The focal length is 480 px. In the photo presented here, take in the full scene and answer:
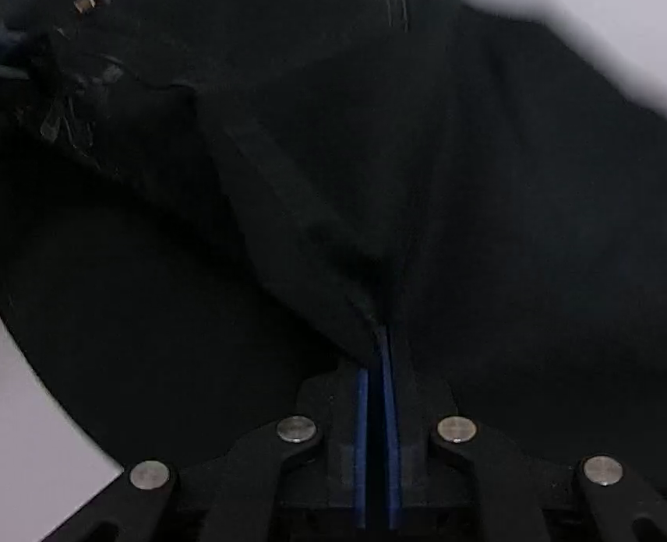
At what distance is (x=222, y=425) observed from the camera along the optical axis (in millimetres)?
165

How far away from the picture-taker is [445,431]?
75 millimetres

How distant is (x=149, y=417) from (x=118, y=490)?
117mm

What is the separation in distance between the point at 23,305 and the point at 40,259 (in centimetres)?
2.4

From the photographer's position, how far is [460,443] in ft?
0.237

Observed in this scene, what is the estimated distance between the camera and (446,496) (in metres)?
0.066

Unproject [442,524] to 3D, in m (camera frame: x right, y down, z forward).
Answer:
(0.016, 0.039, 0.065)

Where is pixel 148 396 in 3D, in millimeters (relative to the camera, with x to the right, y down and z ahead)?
(-72, 50, 174)

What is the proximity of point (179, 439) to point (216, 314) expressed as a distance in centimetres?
5.1

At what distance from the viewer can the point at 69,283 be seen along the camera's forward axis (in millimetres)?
198

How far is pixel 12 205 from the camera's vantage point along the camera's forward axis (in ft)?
0.675

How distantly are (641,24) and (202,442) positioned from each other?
0.318 m

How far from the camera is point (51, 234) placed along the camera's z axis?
0.206 metres

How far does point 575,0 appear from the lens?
0.231 m

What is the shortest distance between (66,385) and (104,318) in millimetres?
35

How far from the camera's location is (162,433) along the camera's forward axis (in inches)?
6.61

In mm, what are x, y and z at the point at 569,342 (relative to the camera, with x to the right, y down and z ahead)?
(83, 27, 156)
